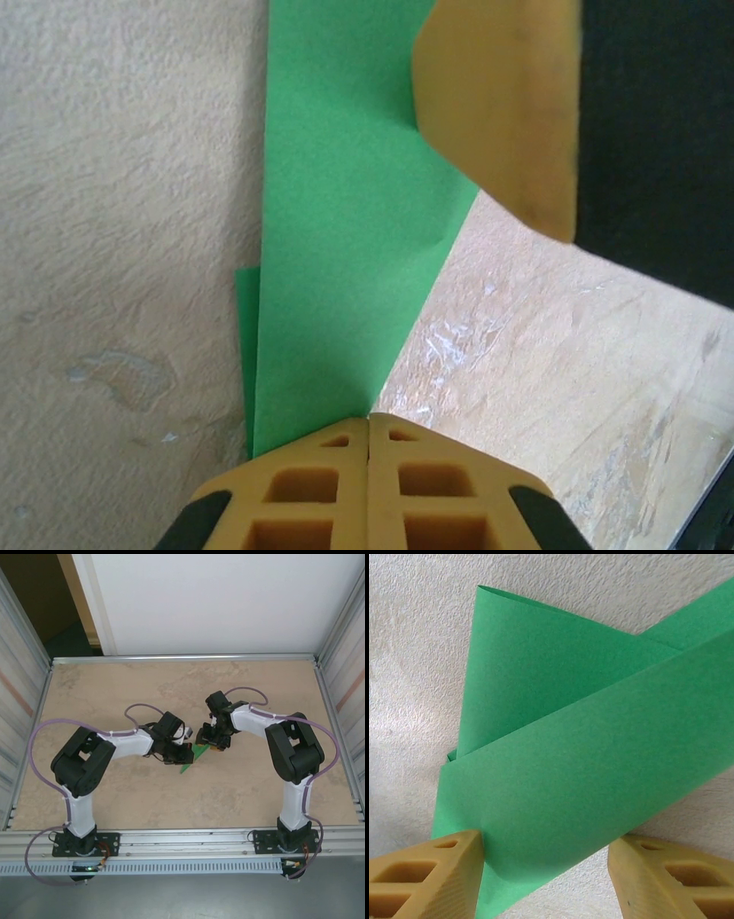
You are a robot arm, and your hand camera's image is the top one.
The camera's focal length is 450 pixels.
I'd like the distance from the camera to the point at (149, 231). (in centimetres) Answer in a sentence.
The depth is 6.6 centimeters.
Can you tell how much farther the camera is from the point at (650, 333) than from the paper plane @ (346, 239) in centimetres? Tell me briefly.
10.2 centimeters more distance.
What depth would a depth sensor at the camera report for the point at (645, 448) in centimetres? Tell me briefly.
Roughly 21.0 centimeters.
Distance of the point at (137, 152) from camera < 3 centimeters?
nope
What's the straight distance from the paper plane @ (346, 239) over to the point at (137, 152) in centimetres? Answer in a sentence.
They're about 3.6 centimeters apart.
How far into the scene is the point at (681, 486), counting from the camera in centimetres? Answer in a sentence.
It's about 25.7 centimeters away.
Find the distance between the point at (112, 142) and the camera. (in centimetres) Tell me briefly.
6.1 centimeters, roughly.
